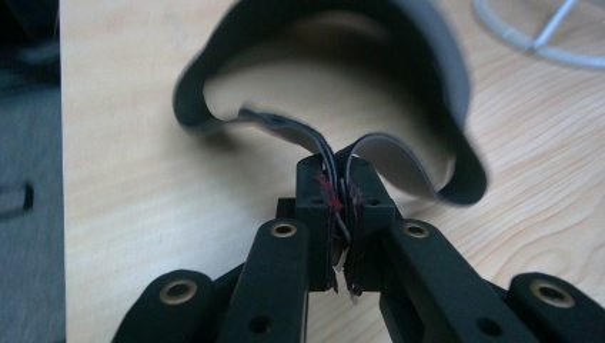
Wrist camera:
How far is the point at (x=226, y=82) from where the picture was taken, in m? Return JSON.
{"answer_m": 0.202}
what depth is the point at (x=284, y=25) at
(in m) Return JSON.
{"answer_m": 0.218}
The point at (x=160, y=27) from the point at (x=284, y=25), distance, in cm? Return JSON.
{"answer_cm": 10.3}
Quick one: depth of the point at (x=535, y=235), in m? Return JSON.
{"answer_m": 0.143}
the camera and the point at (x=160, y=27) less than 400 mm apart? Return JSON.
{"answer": true}
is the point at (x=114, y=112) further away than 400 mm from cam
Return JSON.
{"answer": false}
